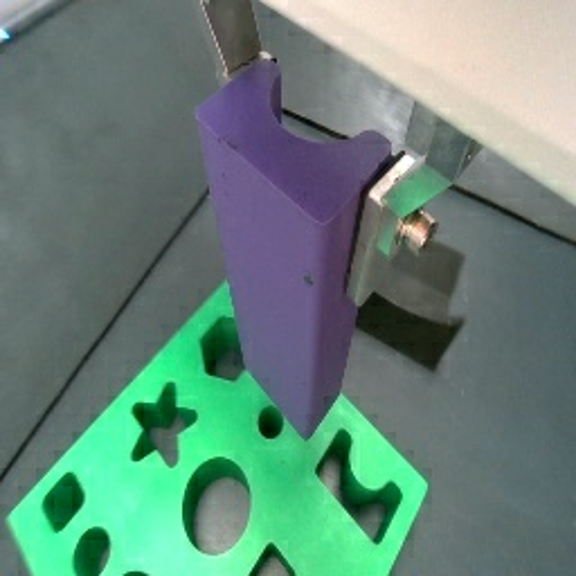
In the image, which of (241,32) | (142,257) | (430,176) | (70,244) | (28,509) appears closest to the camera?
(430,176)

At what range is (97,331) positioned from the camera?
0.374 m

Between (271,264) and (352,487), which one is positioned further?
(352,487)

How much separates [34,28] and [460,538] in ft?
1.782

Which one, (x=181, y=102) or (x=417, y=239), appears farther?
(x=181, y=102)

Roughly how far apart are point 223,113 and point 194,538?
0.888ft

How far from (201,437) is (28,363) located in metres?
0.184

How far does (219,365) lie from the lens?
370mm

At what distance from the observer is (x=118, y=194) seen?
396 millimetres

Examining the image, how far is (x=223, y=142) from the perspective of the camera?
120mm

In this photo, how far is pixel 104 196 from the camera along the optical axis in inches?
15.21

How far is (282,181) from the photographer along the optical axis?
111 mm

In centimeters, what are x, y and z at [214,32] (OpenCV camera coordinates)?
(-2.5, -7.1, 12.9)

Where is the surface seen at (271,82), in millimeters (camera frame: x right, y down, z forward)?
(-4, -60, 135)

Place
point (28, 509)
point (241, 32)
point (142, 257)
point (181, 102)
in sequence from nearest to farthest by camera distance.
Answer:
1. point (241, 32)
2. point (28, 509)
3. point (142, 257)
4. point (181, 102)

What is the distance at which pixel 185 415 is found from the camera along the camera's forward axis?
0.309 meters

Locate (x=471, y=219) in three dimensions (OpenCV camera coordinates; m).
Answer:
(0.258, -0.072, 0.476)

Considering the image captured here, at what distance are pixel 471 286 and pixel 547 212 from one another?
0.146m

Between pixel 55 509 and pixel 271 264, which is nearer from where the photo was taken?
pixel 271 264

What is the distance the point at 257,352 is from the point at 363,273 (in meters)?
0.096

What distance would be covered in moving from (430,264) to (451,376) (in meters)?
0.100

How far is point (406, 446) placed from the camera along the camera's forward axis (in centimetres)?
34.0

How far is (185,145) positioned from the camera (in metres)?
0.457
